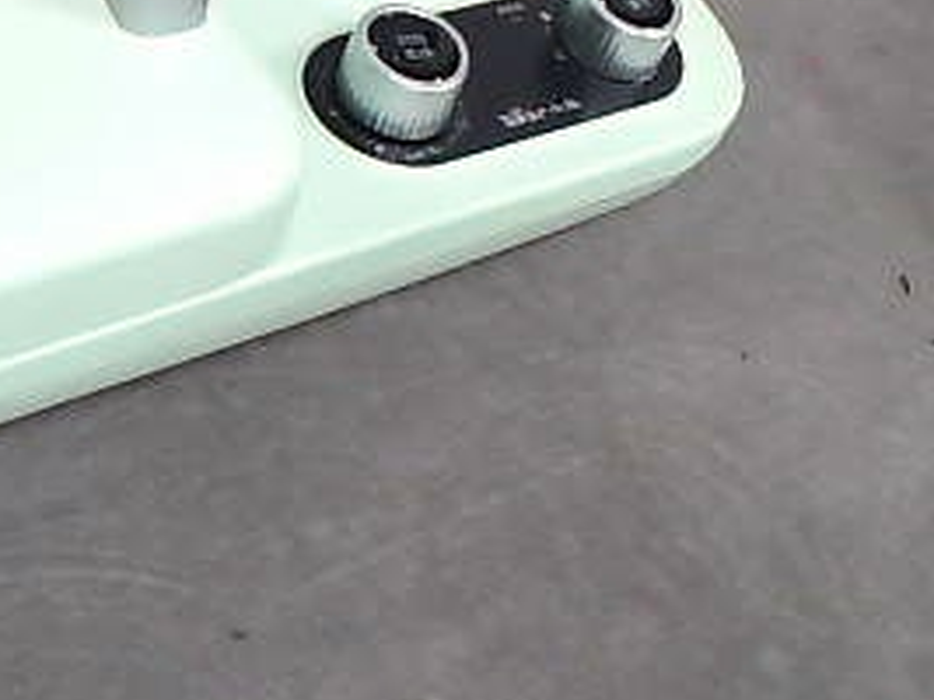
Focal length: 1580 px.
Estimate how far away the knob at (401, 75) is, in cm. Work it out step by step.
Real span ≈ 3.6 cm
Edge pixels: (382, 135), (423, 12)
Span in pixels = √((423 − 382)² + (135 − 12)²) = 130 px
Depth = focal length × real span / span in pixels = 1580 × 3.6 / 130 = 43.8 cm
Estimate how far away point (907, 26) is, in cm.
65.4
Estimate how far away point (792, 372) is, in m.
0.518
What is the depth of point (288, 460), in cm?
43.1
